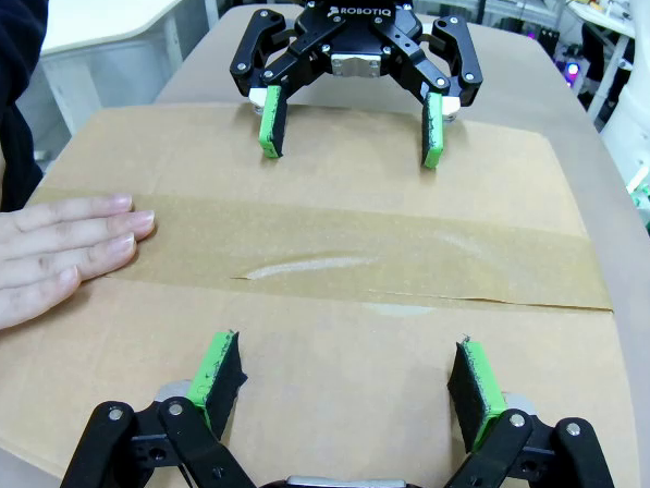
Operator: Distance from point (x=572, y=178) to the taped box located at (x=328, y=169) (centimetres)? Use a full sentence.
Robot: The vector from the taped box located at (x=328, y=169) to point (x=572, y=178) has a length of 31.9 centimetres.
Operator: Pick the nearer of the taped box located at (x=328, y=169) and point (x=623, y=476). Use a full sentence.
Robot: Measured from the camera, the closer of the taped box located at (x=328, y=169) and point (x=623, y=476) is point (x=623, y=476).
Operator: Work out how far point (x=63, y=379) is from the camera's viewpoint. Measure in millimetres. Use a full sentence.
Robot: The z-distance from the camera to point (x=63, y=379) is 131 millimetres.
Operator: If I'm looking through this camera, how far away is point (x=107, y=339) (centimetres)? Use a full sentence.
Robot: From where the picture was taken, point (x=107, y=339) is about 14.4 centimetres away.
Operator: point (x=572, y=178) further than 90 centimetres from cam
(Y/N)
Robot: N.
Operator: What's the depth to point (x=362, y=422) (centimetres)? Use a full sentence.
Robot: The z-distance from the camera to point (x=362, y=422) is 12.7 centimetres.
